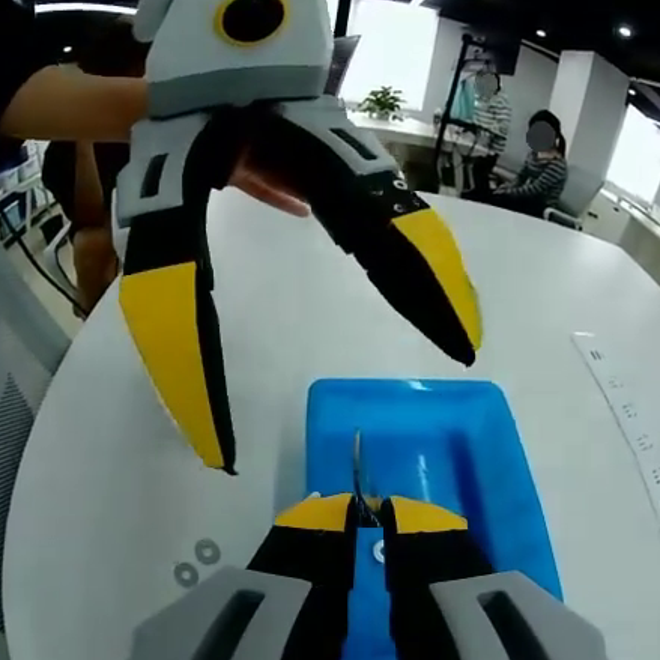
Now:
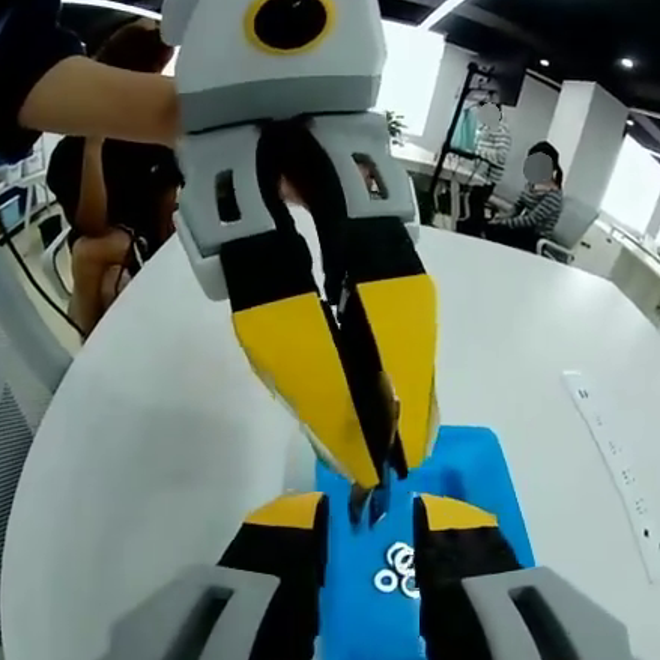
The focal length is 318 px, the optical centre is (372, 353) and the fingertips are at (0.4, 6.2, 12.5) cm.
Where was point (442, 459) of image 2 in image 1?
[446, 417]
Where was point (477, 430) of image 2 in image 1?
[482, 385]
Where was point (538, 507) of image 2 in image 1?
[552, 471]
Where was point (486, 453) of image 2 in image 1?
[492, 411]
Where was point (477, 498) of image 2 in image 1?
[482, 461]
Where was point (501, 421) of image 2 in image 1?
[509, 380]
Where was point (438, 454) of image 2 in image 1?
[442, 412]
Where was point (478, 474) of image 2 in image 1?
[484, 434]
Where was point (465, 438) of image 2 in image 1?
[469, 394]
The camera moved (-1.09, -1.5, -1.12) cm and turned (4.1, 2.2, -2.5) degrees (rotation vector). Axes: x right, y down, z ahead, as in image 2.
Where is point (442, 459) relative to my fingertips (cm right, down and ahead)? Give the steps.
Match in image 1: (446, 417)
Lens distortion: too large to triangulate
Depth ≈ 22.3 cm
Right of the camera ≈ 5.2 cm
Down from the camera ≈ 7.8 cm
From the fingertips = (right, down, depth) - fingertips = (5.2, 7.8, 22.3) - (0.4, 6.2, 12.5) = (4.8, 1.6, 9.8) cm
Would the fingertips close on that exact spot? no
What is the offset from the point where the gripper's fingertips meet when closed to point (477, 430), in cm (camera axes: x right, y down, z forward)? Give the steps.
Match in image 1: (482, 385)
Lens distortion: too large to triangulate
Depth ≈ 20.7 cm
Right of the camera ≈ 7.2 cm
Down from the camera ≈ 5.3 cm
From the fingertips = (right, down, depth) - fingertips = (7.2, 5.3, 20.7) - (0.4, 6.2, 12.5) = (6.8, -0.9, 8.2) cm
Would the fingertips close on that exact spot? no
